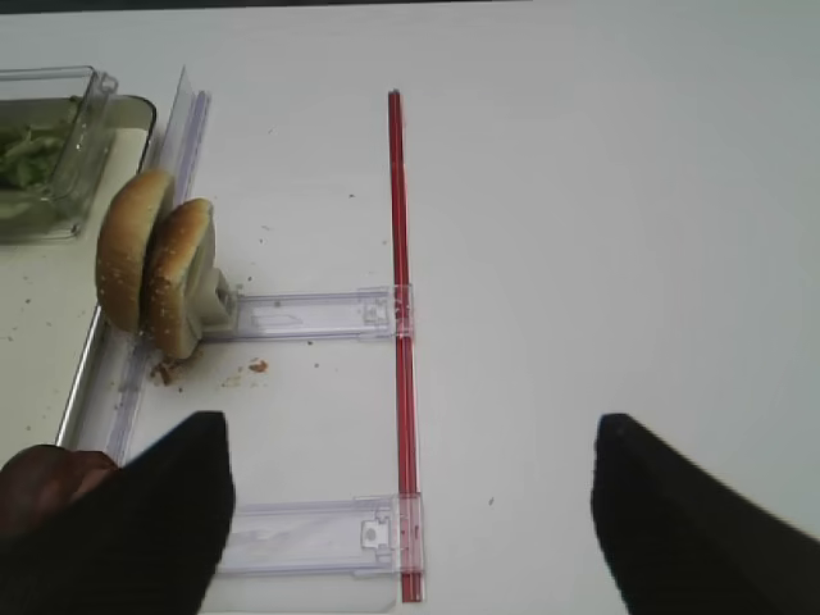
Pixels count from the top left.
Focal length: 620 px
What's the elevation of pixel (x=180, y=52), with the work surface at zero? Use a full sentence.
Measured up from the work surface, pixel (x=180, y=52) is at 0.0cm.

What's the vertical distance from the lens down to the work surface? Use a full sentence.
The camera is 34.3cm above the work surface.

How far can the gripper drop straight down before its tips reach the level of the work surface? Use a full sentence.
The tool tip's height over the work surface is 22.6cm.

